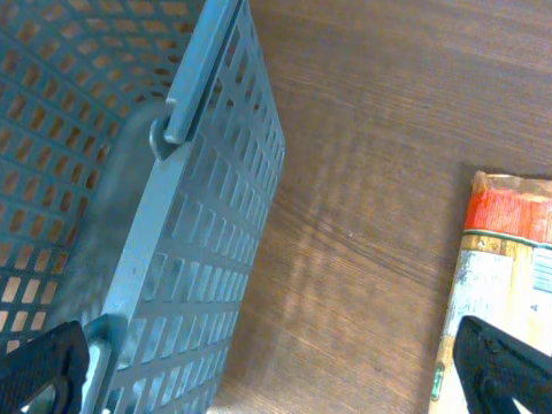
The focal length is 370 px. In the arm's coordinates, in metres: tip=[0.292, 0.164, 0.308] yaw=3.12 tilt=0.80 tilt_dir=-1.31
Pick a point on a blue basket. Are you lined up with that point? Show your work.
Blue basket: pixel (43, 150)
Where the gripper would land if lowered straight down: (357, 329)
Error right in the image ≈ -0.302 m
Error up in the image ≈ 0.178 m
Image right, in the arm's axes = (cos(yaw), sin(yaw)) = (cos(3.12), sin(3.12)) = (-1.000, 0.022)
Image up, in the arm's axes = (-sin(yaw), cos(yaw)) = (-0.022, -1.000)
Move = error right × image right + error up × image up = -0.302 × (-1.000, 0.022) + 0.178 × (-0.022, -1.000) = (0.298, -0.185) m
Goal = tip + move = (0.292, 0.164) + (0.298, -0.185) = (0.590, -0.021) m
Distance to move = √(0.298² + (-0.185)²) = 0.351 m
Lined up (within 0.02 m)? 0.351 ≥ 0.02, so no
